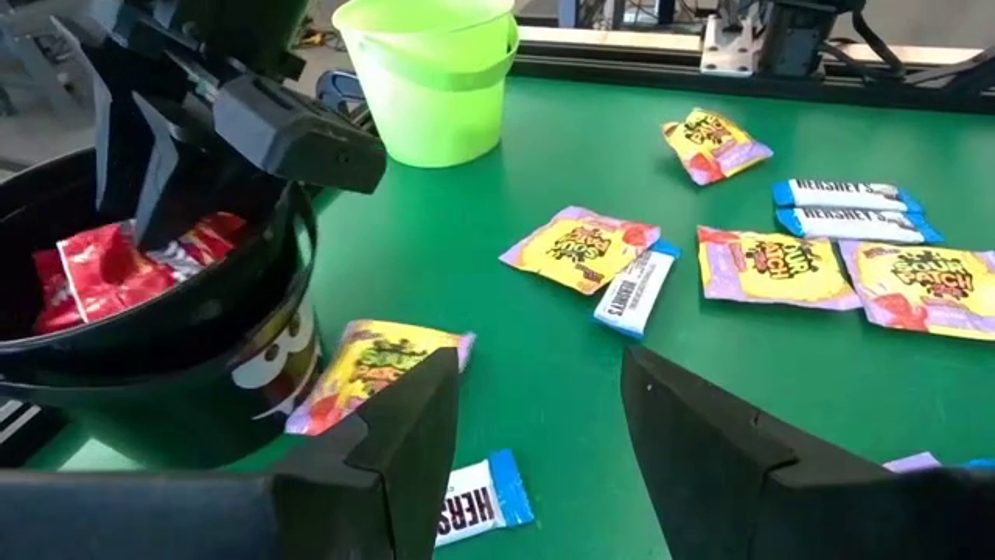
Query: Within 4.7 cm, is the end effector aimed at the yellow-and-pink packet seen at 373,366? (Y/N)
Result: N
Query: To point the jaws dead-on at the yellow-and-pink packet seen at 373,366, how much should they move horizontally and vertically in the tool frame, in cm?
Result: left 7.9 and down 7.9
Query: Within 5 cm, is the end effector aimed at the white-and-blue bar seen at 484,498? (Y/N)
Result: N
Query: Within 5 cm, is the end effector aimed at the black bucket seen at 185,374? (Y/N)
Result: N
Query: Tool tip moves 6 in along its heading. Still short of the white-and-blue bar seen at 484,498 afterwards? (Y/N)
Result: N
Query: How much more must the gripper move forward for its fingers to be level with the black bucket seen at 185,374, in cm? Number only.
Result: 6.8
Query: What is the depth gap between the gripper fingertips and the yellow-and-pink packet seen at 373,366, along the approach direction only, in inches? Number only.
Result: 5.6
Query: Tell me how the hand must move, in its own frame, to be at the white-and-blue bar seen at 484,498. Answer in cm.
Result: left 1.8, down 10.8 and forward 7.8
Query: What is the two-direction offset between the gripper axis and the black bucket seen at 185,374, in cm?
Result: left 12.9 and down 4.0
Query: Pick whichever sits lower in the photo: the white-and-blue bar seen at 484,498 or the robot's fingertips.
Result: the white-and-blue bar seen at 484,498
